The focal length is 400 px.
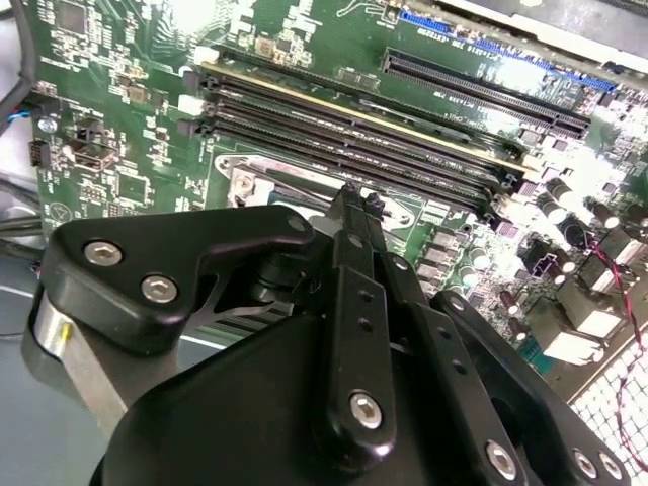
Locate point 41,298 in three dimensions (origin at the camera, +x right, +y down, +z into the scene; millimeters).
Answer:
(-52, 11, 73)

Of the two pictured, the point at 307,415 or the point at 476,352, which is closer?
the point at 307,415

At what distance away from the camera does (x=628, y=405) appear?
18.1 cm

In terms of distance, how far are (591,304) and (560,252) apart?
0.029 metres

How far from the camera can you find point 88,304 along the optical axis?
0.067m

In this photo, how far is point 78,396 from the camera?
0.253 ft

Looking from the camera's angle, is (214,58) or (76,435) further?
(76,435)

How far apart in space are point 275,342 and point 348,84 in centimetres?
13.1

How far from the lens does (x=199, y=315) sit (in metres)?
0.093

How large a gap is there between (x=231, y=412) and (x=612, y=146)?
0.197 meters

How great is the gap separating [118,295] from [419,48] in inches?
5.90

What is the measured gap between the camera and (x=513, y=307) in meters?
0.214

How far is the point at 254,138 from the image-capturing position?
18.6 cm

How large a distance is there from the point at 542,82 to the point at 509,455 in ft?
0.504

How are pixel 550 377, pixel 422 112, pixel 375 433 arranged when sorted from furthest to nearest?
pixel 550 377 > pixel 422 112 > pixel 375 433

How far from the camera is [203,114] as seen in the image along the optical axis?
17.2 cm

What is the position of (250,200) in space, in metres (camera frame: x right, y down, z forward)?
(-0.035, -0.020, 0.198)

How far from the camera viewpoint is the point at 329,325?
0.080 m

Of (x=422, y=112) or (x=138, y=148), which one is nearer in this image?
(x=422, y=112)

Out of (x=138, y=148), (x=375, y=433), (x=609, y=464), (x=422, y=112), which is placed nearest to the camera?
(x=375, y=433)

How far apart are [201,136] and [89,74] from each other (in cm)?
6.0

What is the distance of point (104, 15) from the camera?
167 mm

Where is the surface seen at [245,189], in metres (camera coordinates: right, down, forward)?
(-0.037, -0.025, 0.196)
